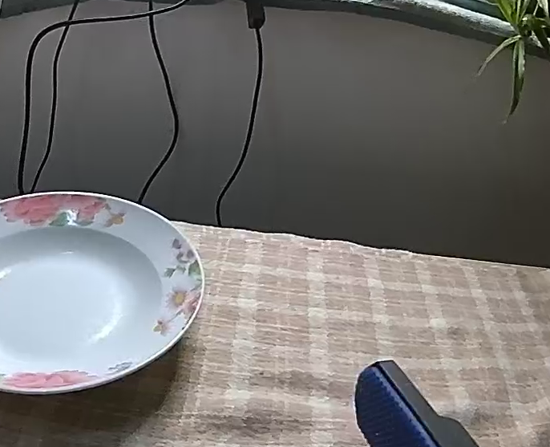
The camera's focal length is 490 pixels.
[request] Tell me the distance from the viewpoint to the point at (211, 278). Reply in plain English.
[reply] From the viewpoint of this photo, the point at (211, 278) is 0.339 meters away.
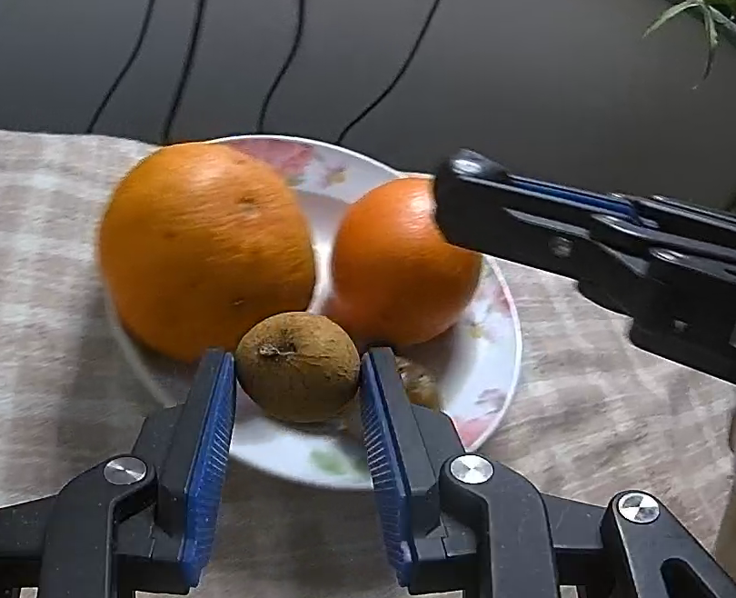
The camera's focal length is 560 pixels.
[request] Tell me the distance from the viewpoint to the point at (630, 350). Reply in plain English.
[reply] From the viewpoint of this photo, the point at (630, 350) is 0.326 meters away.
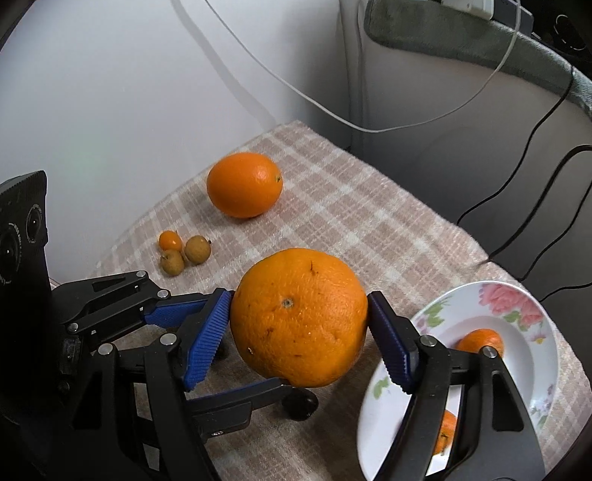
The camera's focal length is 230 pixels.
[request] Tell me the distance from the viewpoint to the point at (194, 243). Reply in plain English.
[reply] From the viewpoint of this photo, the point at (194, 243) is 0.206 meters away.
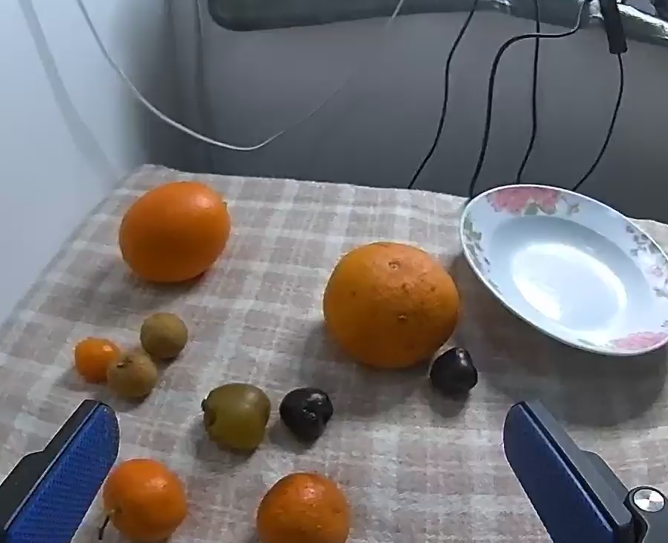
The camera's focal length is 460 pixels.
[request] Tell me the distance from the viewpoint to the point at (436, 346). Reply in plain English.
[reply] From the viewpoint of this photo, the point at (436, 346) is 0.240 meters away.
